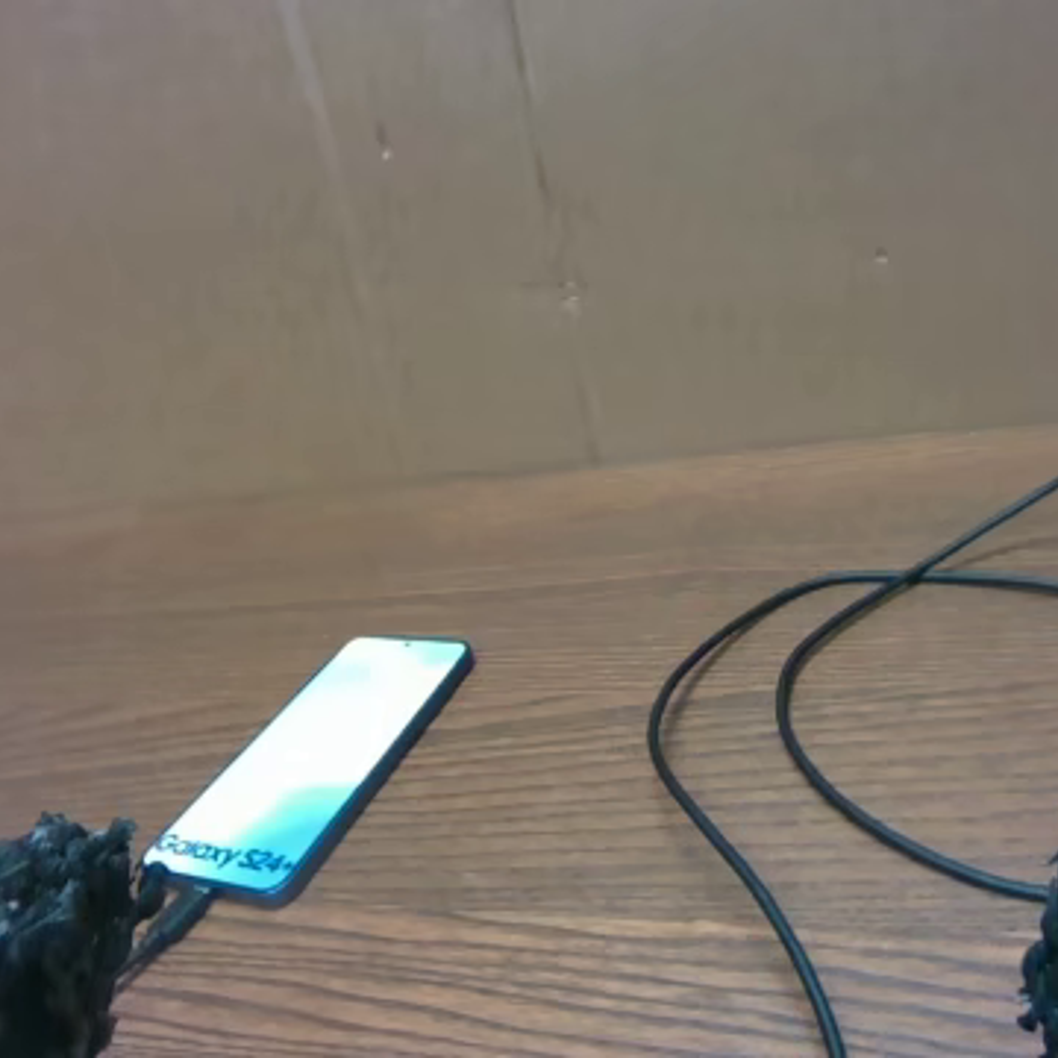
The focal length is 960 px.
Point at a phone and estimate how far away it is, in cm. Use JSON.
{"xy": [248, 841], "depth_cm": 37.5}
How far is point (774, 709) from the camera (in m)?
0.40
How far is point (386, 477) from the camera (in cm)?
70.8
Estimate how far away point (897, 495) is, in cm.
54.1
